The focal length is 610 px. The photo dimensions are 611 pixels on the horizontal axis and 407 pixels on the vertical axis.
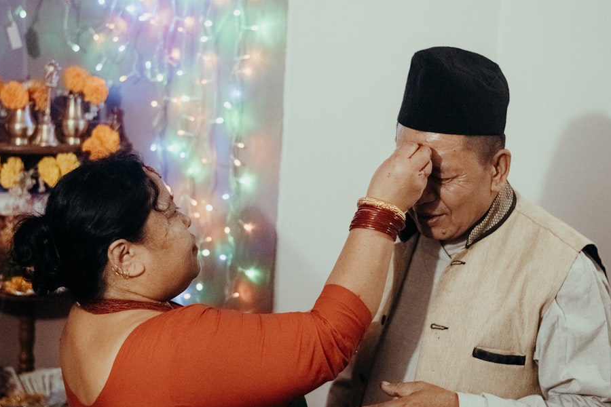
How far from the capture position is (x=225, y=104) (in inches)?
126

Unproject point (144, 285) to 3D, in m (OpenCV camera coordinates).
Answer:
(-0.35, 0.18, 1.33)

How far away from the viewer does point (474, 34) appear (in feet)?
9.76

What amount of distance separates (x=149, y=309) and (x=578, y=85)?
1.95m

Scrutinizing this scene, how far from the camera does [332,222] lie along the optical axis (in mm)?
3192

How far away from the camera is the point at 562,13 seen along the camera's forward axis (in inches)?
99.6

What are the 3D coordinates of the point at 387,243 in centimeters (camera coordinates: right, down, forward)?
(17, 8, 126)

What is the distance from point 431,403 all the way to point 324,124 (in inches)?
77.8

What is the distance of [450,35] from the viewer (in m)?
3.04

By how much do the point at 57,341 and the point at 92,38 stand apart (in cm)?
156

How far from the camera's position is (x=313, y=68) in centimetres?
312

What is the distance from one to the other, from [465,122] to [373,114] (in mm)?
1638

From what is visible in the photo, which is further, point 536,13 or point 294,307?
point 294,307

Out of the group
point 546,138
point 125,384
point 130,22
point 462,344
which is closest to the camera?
point 125,384

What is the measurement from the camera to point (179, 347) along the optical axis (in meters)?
1.15

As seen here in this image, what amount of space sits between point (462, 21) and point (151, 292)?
228cm

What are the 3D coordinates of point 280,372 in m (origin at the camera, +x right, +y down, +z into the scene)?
(-0.05, 0.31, 1.13)

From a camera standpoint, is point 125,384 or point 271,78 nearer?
point 125,384

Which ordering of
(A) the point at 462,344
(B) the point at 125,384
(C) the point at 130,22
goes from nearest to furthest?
(B) the point at 125,384, (A) the point at 462,344, (C) the point at 130,22

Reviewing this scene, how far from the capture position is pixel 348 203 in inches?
125

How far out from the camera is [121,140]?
3202 mm

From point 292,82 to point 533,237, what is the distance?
188cm

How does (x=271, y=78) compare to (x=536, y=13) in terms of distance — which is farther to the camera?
(x=271, y=78)
